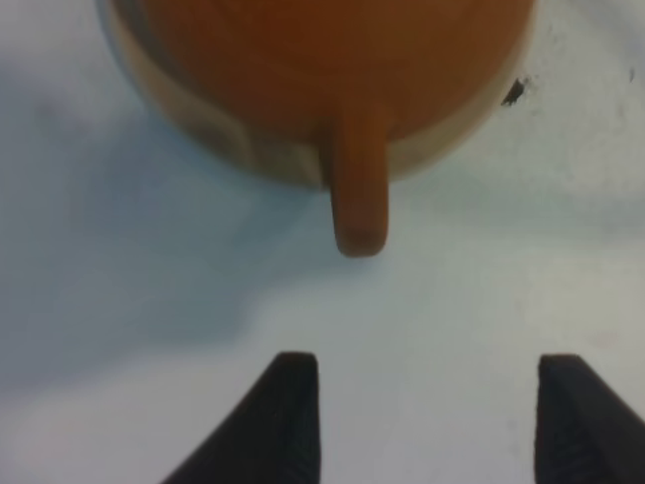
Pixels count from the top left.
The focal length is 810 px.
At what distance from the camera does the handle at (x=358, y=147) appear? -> 6.3 inches
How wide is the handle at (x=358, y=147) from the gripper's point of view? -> 0.5 inches
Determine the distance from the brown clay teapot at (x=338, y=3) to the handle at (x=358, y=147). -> 1.1 inches
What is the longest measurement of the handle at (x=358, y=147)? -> 1.3 inches
